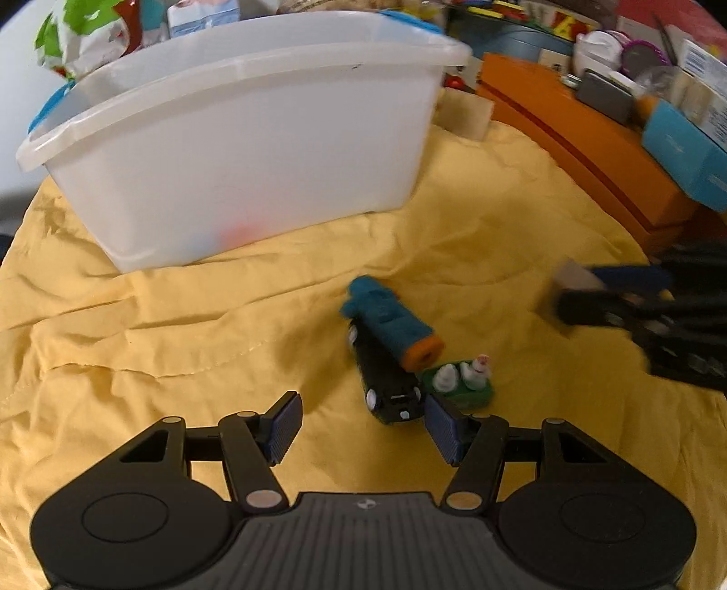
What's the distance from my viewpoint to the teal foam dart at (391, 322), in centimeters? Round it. 17 cm
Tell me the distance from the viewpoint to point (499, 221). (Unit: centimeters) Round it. 24 cm
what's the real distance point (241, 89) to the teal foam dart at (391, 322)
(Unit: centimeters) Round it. 14 cm
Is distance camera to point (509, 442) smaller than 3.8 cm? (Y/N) N
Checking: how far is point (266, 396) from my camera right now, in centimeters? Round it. 18 cm
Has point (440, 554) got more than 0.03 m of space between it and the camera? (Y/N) Y
